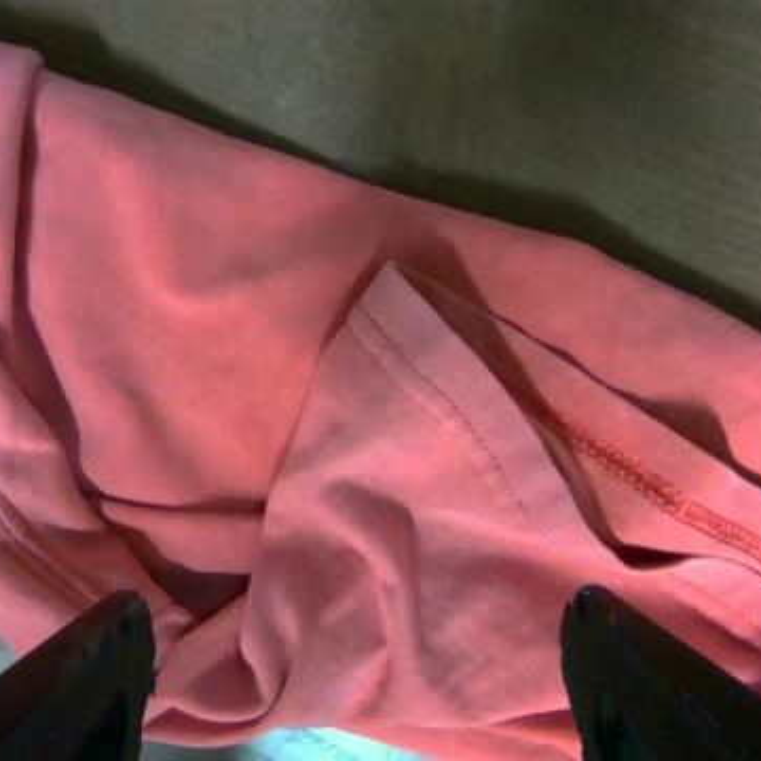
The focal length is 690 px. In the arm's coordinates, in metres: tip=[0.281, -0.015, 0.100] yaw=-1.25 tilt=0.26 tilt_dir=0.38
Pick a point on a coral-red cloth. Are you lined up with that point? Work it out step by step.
Coral-red cloth: at (290, 400)
Where the gripper would land: (361, 451)
Offset right in the picture ≈ -0.018 m
Offset up in the picture ≈ 0.011 m
Picture right, in the arm's axes = (cos(yaw), sin(yaw)) = (cos(-1.25), sin(-1.25)) = (0.315, -0.949)
Picture up, in the arm's axes = (-sin(yaw), cos(yaw)) = (0.949, 0.315)
Move = offset right × picture right + offset up × picture up = -0.018 × (0.315, -0.949) + 0.011 × (0.949, 0.315) = (0.005, 0.021) m
Goal = tip + move = (0.281, -0.015) + (0.005, 0.021) = (0.286, 0.006) m
Length of the move = √(0.005² + 0.021²) = 0.022 m
Lined up (within 0.02 m)? 0.022 ≥ 0.02, so no
